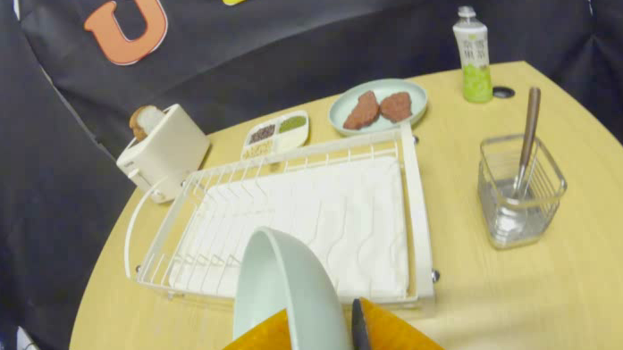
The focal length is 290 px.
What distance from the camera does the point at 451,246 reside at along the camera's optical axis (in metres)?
0.297

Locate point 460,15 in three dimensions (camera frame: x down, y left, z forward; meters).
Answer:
(-0.316, -0.242, 0.363)

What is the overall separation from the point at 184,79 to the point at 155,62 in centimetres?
12.7

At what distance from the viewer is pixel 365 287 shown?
29.4 centimetres

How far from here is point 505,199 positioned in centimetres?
22.6

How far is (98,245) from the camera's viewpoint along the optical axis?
0.876 metres

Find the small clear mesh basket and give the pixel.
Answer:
(521, 204)

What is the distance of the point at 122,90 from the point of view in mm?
795

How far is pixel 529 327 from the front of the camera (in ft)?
0.605

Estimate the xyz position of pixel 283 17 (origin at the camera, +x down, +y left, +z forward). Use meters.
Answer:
(-0.481, 0.082, 0.653)

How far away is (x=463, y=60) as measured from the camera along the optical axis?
1.381ft

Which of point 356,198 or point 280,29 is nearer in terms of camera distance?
point 356,198

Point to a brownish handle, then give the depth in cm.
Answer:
(527, 139), 23.7 cm

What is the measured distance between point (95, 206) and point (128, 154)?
1.900 feet

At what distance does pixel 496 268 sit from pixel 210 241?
1.377 ft

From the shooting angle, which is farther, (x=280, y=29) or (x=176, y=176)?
(x=280, y=29)

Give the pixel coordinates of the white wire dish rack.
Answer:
(298,218)

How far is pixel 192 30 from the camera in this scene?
675 mm

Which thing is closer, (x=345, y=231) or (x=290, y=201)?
(x=345, y=231)

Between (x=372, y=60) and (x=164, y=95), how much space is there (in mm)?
658

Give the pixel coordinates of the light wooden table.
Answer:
(593, 289)
